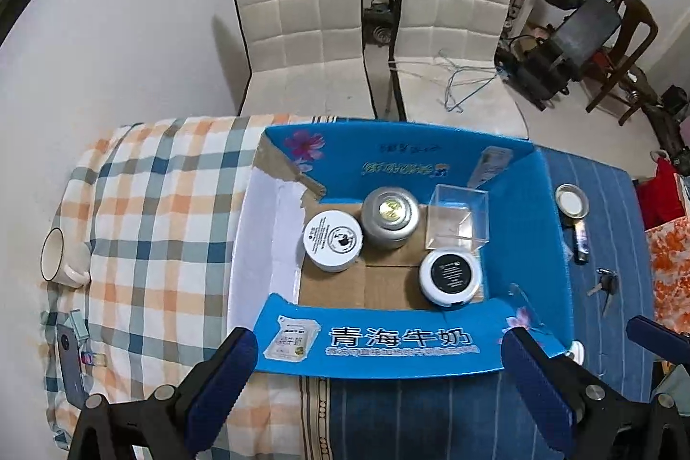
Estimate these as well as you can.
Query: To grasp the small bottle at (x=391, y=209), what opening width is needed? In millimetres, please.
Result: Probably around 66 millimetres.
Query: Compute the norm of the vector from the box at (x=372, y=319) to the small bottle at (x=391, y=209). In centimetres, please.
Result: ~12.6 centimetres
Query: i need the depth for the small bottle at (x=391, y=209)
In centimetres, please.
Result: Close to 33.0 centimetres.
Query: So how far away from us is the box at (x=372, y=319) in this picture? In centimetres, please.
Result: 32.2 centimetres, roughly.
